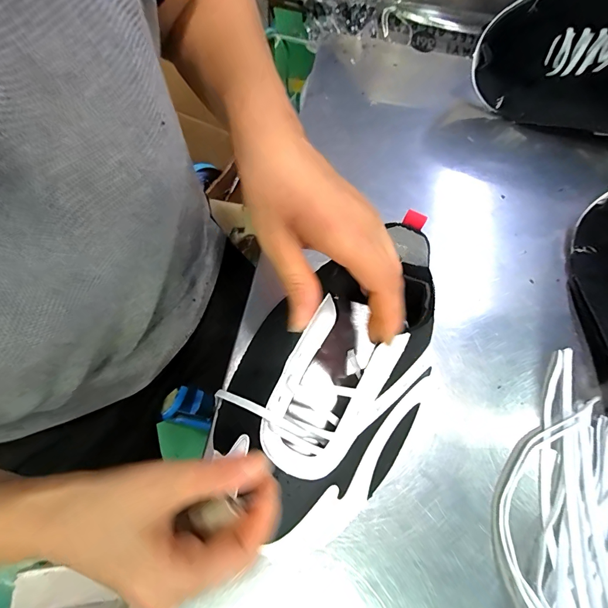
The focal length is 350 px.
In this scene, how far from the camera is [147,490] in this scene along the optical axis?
0.597 ft

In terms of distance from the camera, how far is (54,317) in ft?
0.575

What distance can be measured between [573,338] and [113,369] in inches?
17.65

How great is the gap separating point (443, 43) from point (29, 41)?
0.537 m

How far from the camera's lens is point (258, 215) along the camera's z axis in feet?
0.686

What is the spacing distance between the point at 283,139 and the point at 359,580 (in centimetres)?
31.4

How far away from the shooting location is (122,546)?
0.554 ft

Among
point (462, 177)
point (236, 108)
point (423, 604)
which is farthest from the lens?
point (462, 177)

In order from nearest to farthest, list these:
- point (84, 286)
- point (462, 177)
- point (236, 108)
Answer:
point (84, 286) < point (236, 108) < point (462, 177)

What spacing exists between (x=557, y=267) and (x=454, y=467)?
0.240 meters

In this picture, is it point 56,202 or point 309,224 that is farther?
point 309,224

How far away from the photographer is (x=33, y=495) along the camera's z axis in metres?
0.180

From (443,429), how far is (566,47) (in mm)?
462

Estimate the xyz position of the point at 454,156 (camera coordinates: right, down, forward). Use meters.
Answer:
(0.183, -0.180, 0.429)

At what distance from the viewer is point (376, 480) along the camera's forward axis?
27.8cm

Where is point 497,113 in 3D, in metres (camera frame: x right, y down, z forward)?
(0.245, -0.241, 0.447)

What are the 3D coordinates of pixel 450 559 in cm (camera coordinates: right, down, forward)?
(11.3, 19.7, 27.1)

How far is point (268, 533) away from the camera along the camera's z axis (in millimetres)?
195

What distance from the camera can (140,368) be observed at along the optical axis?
1.198ft

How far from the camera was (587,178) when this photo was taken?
0.439 metres

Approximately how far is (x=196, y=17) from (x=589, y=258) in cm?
42.7

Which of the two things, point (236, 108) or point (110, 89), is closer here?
point (110, 89)

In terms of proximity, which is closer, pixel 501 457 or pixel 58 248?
pixel 58 248
